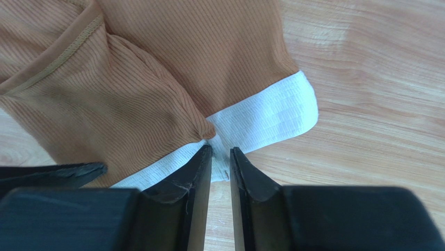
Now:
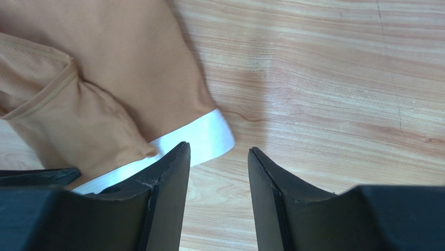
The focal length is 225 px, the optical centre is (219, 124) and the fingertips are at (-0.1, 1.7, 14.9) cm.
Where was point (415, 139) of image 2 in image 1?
out of view
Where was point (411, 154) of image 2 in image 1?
out of view
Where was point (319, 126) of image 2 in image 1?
[387, 121]
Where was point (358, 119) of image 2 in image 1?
[438, 114]
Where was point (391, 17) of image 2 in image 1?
out of view
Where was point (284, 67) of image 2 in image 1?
[362, 42]
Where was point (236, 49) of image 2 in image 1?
[303, 11]
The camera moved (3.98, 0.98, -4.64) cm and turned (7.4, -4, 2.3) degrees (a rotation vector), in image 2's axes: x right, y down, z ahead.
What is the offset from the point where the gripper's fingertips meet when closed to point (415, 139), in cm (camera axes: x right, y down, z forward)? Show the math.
Same point in image 1: out of view, so can't triangulate
Depth by eye: about 18.4 cm
Right of the camera: about 16.3 cm
Down from the camera: about 1.2 cm
From the fingertips = (right, down, depth) - fingertips = (16.3, 1.2, 18.4) - (-0.1, 1.7, 14.9) = (16.4, -0.5, 3.5) cm
Would closing now pinch that exact spot? no
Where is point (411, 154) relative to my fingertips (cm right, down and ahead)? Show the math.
Same point in image 1: out of view, so can't triangulate
Depth by eye: about 18.7 cm
Right of the camera = (x - centre x) * depth / focal length = (411 - 219) * 18.7 / 225 = 16.0 cm
Down from the camera = (y - centre y) * depth / focal length = (154 - 124) * 18.7 / 225 = 2.5 cm
From the fingertips = (right, down, depth) - fingertips = (16.0, 2.5, 18.7) - (-0.1, 1.7, 14.9) = (16.1, 0.8, 3.8) cm
Would closing now pinch that exact spot? no
